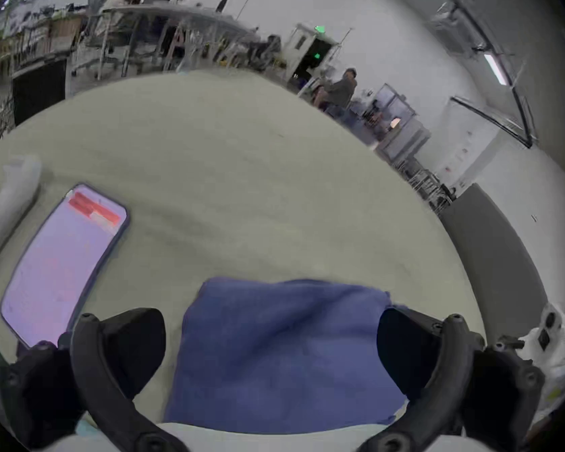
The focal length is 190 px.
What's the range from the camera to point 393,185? Around 85.7 cm.
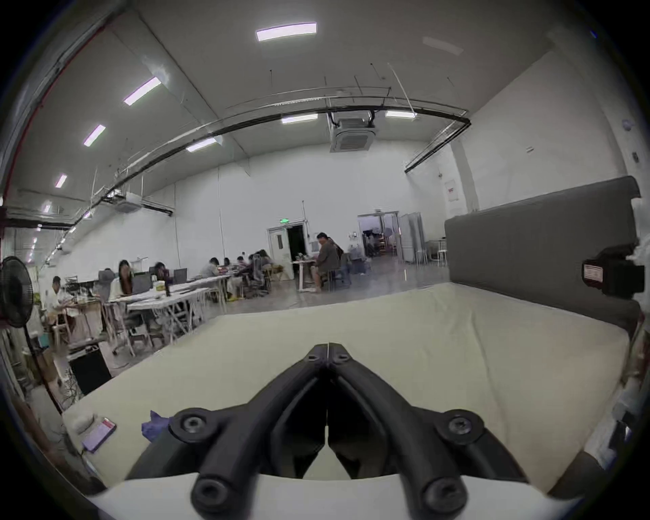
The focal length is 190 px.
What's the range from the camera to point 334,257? Around 437.1 cm.
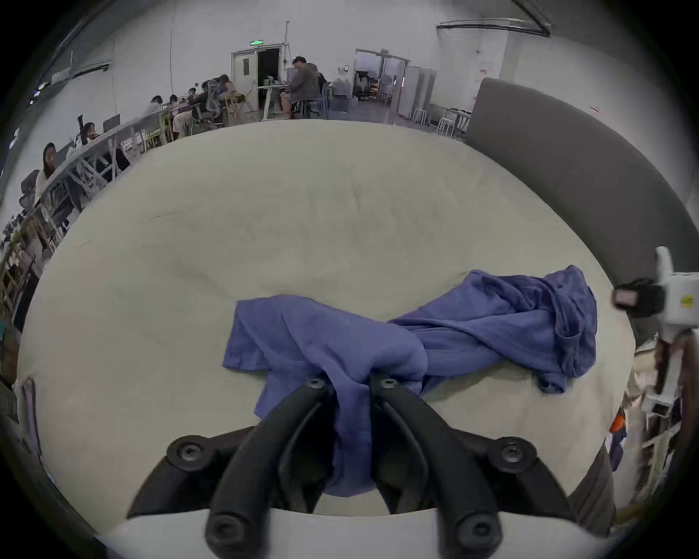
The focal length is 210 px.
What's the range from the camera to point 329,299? Around 20.9 cm.
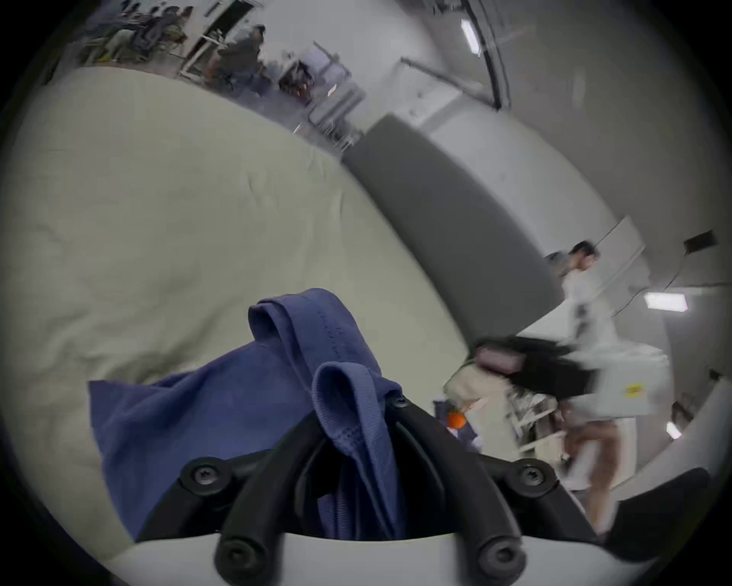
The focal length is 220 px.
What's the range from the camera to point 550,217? Around 464.5 cm.
